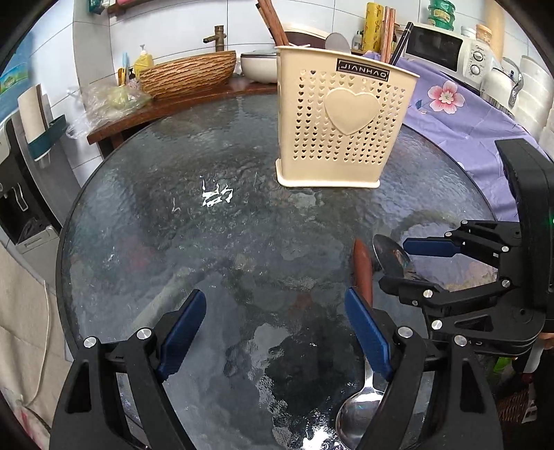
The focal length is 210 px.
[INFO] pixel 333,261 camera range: 0.182 m
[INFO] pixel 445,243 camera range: 0.143 m
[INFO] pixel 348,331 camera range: 0.142 m
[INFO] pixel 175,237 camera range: 0.194 m
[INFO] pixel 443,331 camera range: 0.078 m
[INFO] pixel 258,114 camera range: 0.419 m
